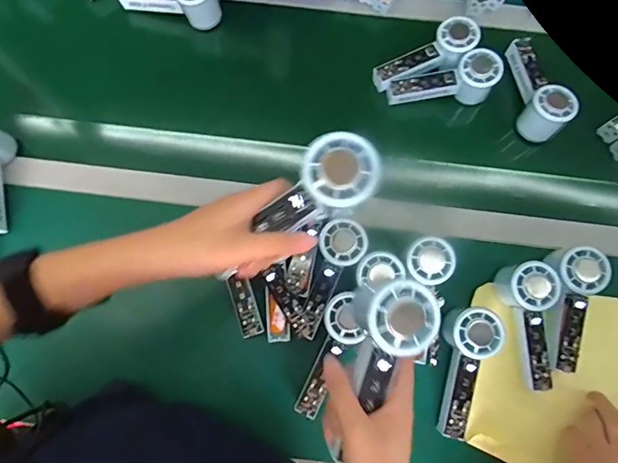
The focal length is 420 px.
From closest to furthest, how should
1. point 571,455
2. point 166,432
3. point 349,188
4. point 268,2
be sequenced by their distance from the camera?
point 349,188
point 166,432
point 571,455
point 268,2

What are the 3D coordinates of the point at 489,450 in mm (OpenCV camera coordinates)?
(213, 259, 493)

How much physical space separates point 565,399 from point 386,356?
0.319 m

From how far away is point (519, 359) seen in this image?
0.518 meters

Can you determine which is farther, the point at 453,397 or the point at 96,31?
the point at 96,31

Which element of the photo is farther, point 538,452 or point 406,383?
point 538,452

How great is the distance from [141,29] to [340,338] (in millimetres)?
595

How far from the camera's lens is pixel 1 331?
285 millimetres

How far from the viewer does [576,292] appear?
0.495 m

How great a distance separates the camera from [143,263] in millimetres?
294

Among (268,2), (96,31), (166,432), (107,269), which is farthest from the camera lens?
(96,31)

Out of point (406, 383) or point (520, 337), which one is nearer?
point (406, 383)

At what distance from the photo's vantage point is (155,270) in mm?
299

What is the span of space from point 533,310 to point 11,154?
70.5cm

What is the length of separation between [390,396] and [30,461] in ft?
0.941

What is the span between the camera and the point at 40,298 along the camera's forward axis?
28.2cm

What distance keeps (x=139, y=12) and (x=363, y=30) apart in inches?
14.25

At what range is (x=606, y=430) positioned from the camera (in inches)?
18.35

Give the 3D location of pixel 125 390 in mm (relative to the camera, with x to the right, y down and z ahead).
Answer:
(-208, 181, 476)

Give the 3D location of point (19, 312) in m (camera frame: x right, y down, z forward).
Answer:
(-0.196, 0.055, 0.284)

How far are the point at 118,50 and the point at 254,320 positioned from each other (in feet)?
1.899

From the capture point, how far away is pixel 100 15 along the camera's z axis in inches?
26.88

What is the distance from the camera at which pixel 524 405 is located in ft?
1.665
